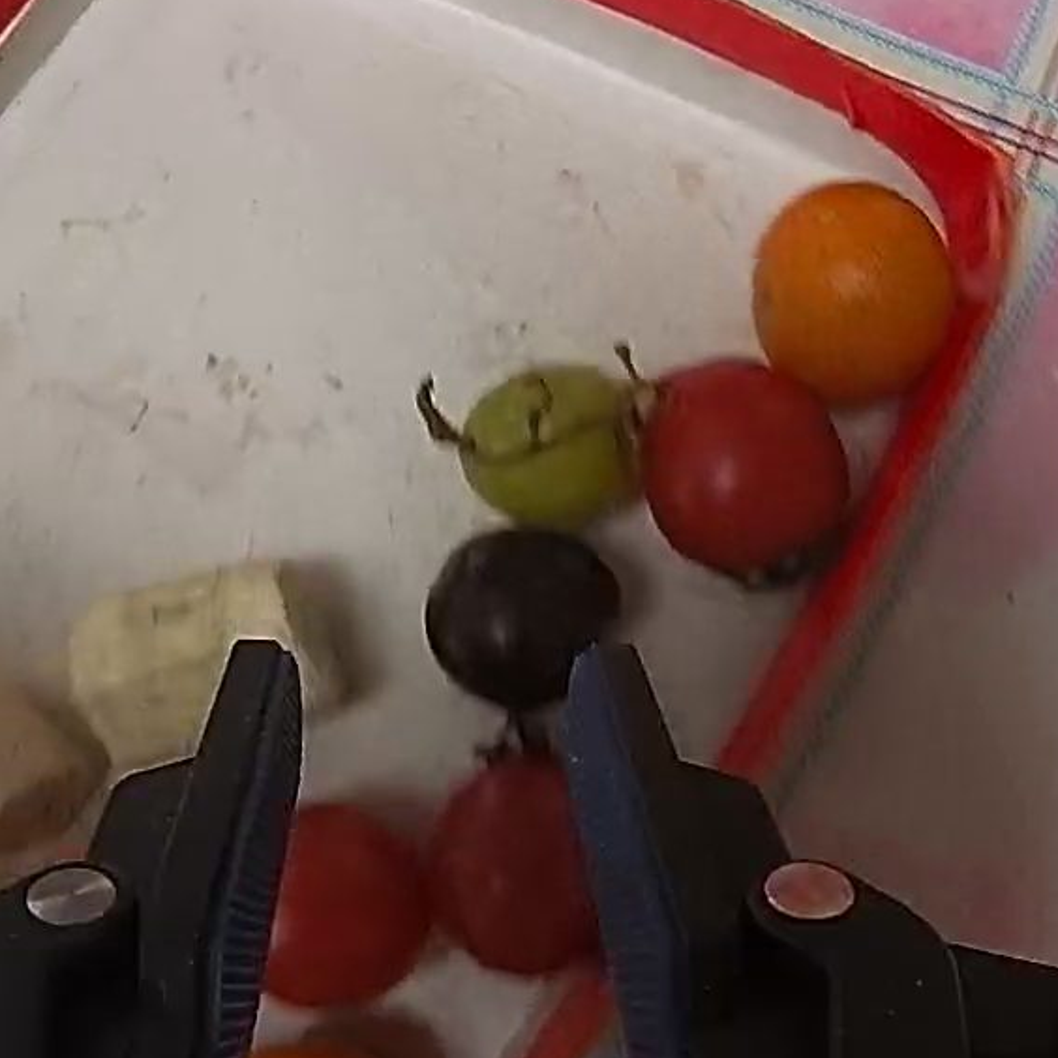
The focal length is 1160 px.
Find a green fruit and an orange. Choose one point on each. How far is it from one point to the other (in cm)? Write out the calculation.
Green fruit: pixel (550, 447), depth ≈ 16.9 cm
Orange: pixel (852, 269), depth ≈ 16.3 cm
Difference in the image plane ≈ 5.2 cm
Depth difference = 16.9 - 16.3 = 0.6 cm
Distance = √(difference in the image plane² + depth difference²) = √(5.2² + 0.6²) = 5.2 cm
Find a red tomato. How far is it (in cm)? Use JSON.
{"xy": [351, 912], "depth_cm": 14.8}
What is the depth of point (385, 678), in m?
0.18
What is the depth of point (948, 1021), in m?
0.06
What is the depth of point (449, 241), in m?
0.21
